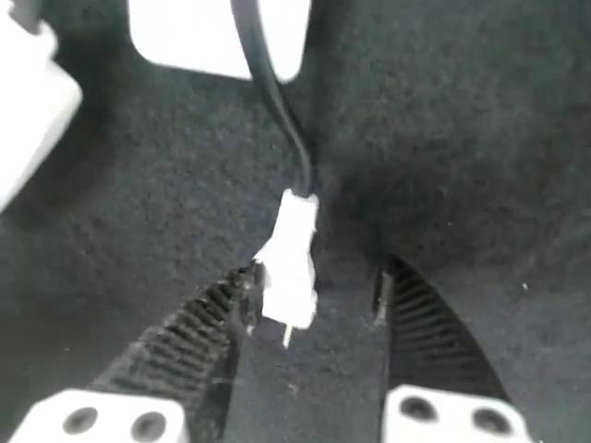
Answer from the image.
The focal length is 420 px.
Input: What's the z-distance of the white block seen at (216,38) from the camera? Measure in centimeters. Digits only.
Output: 9.0
Input: Looking at this photo, what's the depth of the surface at (459,376)? Measure in centimeters. Digits only.
Output: 8.5
Input: Give me the difference in range between the surface at (368,420) and the surface at (27,159), the first being farther. Measure in centimeters. Digits only.
Output: 7.0
Input: I want the one farther from the camera, the small two-prong plug seen at (291,263) or the surface at (452,69).
Output: small two-prong plug seen at (291,263)
Input: I'd like the distance from the camera to the surface at (436,430). Measure in centimeters. Digits only.
Output: 7.3
Input: Please report the distance between the lens and the surface at (320,338). Measure in centimeters. Digits only.
Output: 14.8
